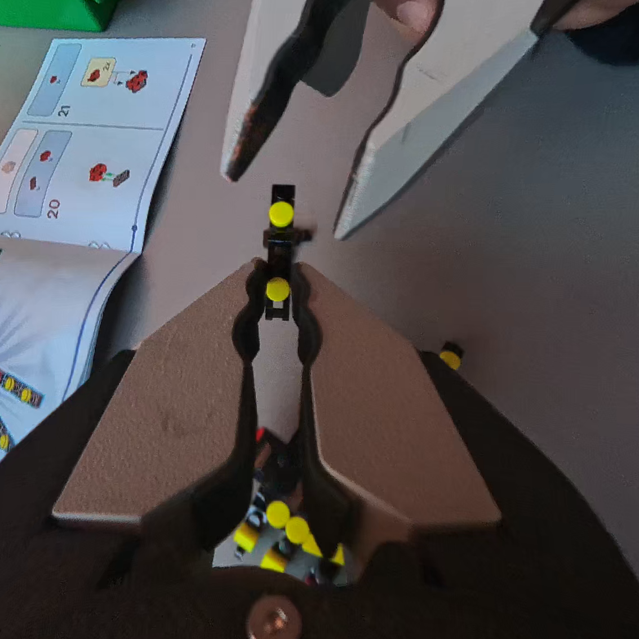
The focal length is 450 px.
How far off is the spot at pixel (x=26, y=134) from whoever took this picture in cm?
24.1cm
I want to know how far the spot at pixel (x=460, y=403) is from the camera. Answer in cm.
8.6cm
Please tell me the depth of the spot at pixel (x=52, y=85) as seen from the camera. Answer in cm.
25.2cm
